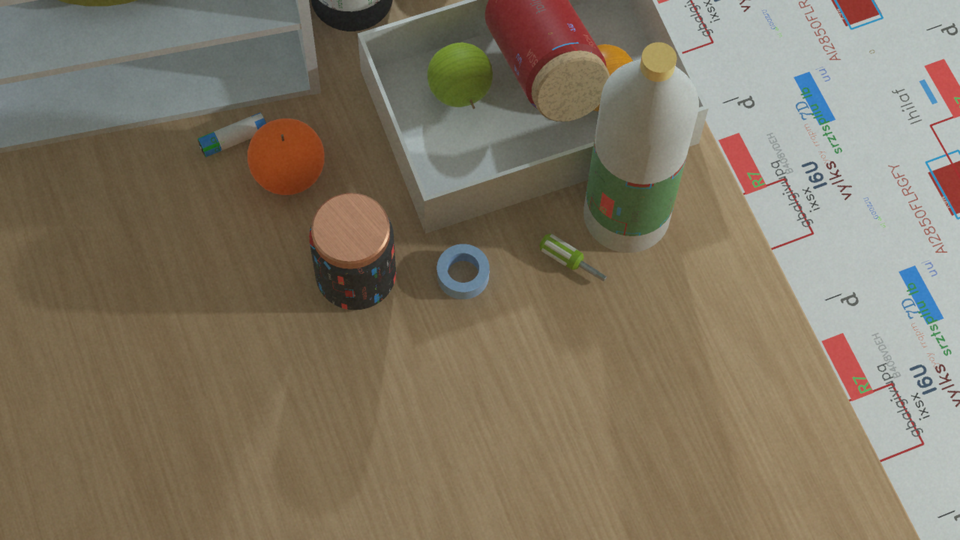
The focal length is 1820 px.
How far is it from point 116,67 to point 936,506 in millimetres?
1197

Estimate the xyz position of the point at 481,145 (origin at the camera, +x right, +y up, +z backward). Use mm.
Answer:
(1, 128, -1867)

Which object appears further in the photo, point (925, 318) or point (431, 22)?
point (925, 318)

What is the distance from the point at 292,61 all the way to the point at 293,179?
16.4 cm

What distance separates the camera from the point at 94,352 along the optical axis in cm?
177.3

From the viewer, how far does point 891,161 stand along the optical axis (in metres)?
2.562

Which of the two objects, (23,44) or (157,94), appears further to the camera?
(157,94)

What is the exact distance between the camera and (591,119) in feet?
6.172

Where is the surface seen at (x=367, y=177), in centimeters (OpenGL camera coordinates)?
(-11.5, 9.4, -185.4)

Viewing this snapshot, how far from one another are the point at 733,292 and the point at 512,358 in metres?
0.231

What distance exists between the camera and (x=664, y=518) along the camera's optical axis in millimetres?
1715

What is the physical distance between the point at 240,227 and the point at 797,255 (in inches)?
37.63

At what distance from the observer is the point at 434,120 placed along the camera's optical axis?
1.878 m

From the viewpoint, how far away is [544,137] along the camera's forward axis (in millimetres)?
1872

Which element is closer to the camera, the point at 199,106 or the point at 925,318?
the point at 199,106

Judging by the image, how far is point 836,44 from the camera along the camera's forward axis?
2.638 meters

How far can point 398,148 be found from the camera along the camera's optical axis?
1.817 meters
